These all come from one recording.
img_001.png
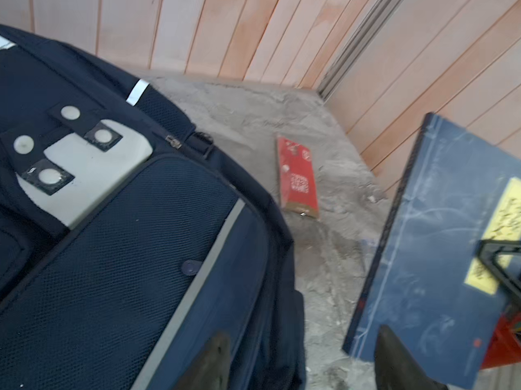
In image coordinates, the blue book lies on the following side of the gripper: right.
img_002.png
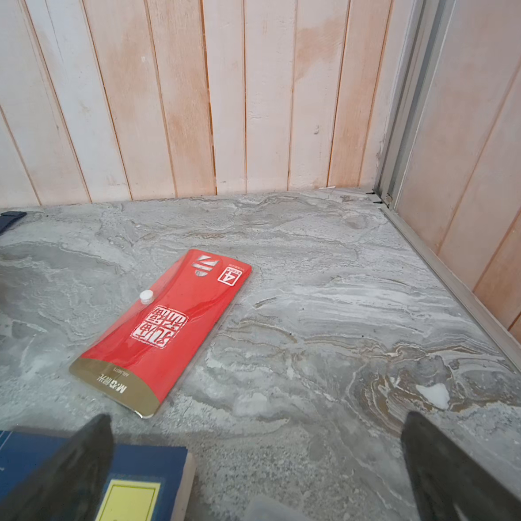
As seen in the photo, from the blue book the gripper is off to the right.
